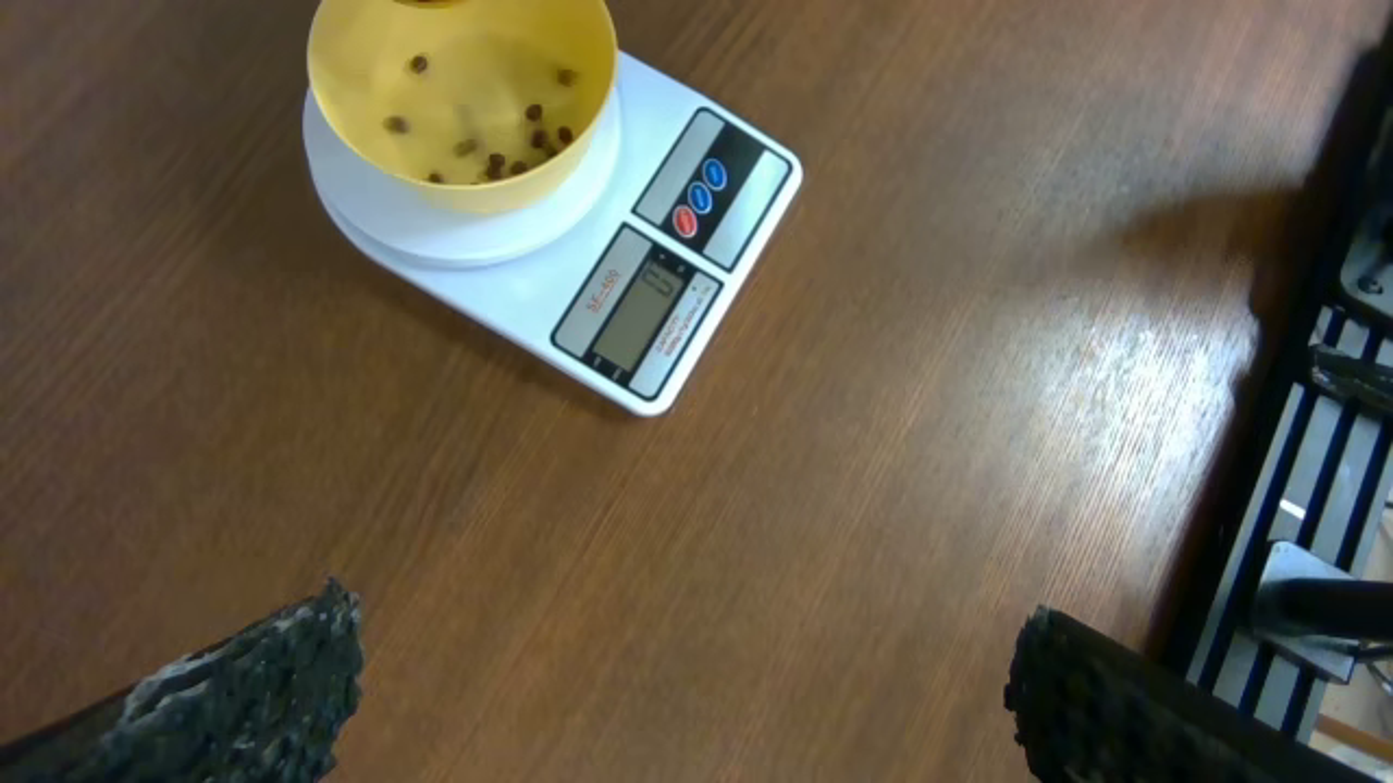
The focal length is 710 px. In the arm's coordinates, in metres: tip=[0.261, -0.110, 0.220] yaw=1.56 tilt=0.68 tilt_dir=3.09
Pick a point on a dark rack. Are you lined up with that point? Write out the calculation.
Dark rack: pixel (1328, 438)
Where the gripper would land, going straight down: (675, 582)
Offset right in the image ≈ 0.317 m
Offset up in the image ≈ 0.069 m
Image right, in the arm's axes = (cos(yaw), sin(yaw)) = (cos(1.56), sin(1.56)) = (0.011, 1.000)
Image up, in the arm's axes = (-sin(yaw), cos(yaw)) = (-1.000, 0.011)
Move = offset right × image right + offset up × image up = 0.317 × (0.011, 1.000) + 0.069 × (-1.000, 0.011) = (-0.066, 0.318) m
Target = tip + move = (0.261, -0.110) + (-0.066, 0.318) = (0.195, 0.208) m
Distance to move = √((-0.066)² + 0.318²) = 0.325 m
Lined up (within 0.02 m)? 0.325 ≥ 0.02, so no
